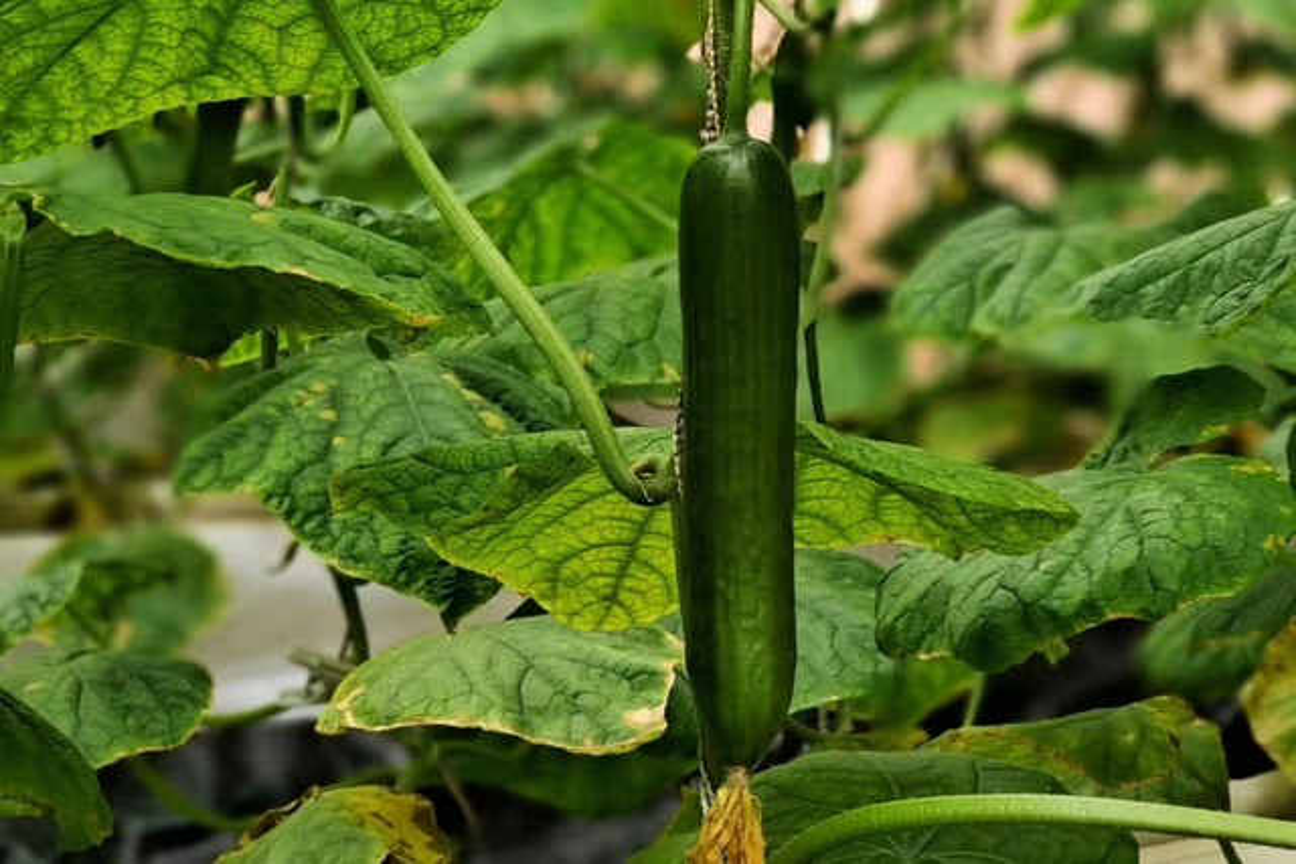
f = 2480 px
Input: What distance is the green leaf at (630, 547) from the camera at?
Output: Around 831 mm
Input: how far pixel (51, 257) from the leaf with yellow spots at (219, 276)
Output: Around 56 mm
Input: For this image, determine the depth of the leaf with yellow spots at (219, 276).
Output: Around 850 mm
Input: what is the distance from camera to pixel (290, 17) minus the distance to the cucumber at (736, 444)
Output: Around 112 mm
Input: Say the depth of pixel (51, 257).
Output: Around 834 mm
Input: If you measured straight from the green leaf at (630, 547) to the cucumber at (736, 444) with a ruler, what would you get?
Output: Around 133 mm
Input: Pixel (962, 610) is how far from the camera?
Output: Around 852 mm
